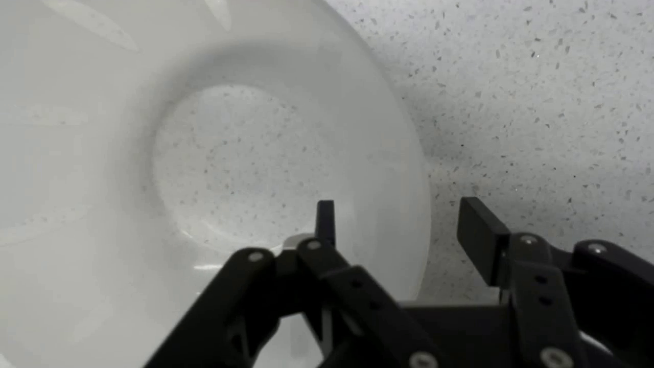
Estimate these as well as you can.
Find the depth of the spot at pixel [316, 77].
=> The camera is 0.205 m from the spot at pixel [316, 77].
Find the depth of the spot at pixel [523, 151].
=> The camera is 0.209 m from the spot at pixel [523, 151].
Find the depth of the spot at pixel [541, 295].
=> The camera is 0.086 m from the spot at pixel [541, 295].
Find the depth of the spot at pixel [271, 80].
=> The camera is 0.210 m from the spot at pixel [271, 80].
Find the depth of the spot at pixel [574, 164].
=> The camera is 0.208 m from the spot at pixel [574, 164].
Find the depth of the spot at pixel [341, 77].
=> The camera is 0.202 m from the spot at pixel [341, 77].
